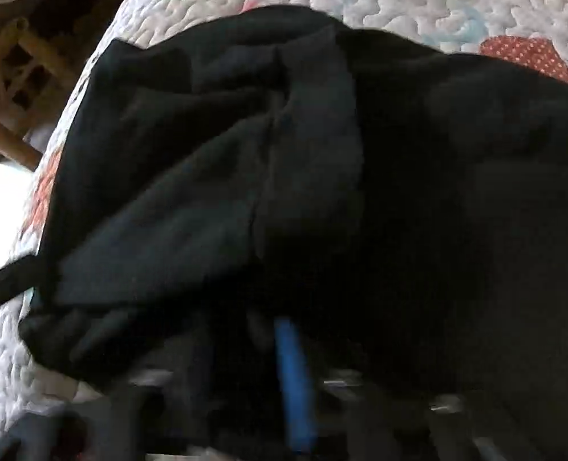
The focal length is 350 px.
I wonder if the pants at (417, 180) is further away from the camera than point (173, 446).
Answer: yes
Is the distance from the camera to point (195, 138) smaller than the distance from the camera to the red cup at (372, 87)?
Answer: This image doesn't seem to have a red cup in it.
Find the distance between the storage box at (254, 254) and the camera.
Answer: No storage box in view, so I can't say.
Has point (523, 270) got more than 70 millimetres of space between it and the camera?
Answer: yes
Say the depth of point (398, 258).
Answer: 121 millimetres
